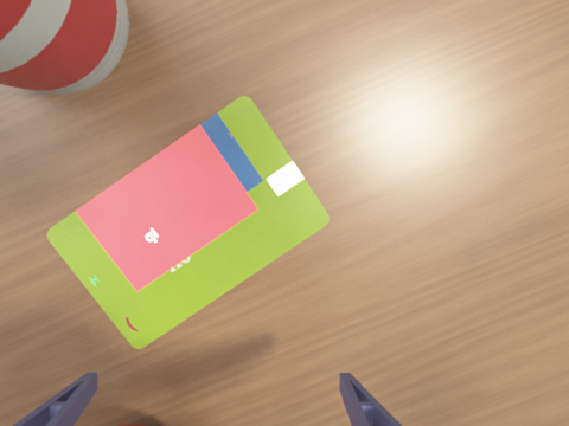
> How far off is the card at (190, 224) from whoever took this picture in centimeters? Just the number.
16.8
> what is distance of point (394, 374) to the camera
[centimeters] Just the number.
18.4
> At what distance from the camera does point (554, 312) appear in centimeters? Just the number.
18.5
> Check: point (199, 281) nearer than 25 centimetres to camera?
Yes.
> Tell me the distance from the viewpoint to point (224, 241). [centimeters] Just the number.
17.0
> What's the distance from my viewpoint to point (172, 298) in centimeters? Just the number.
17.1
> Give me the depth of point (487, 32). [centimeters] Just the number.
16.6
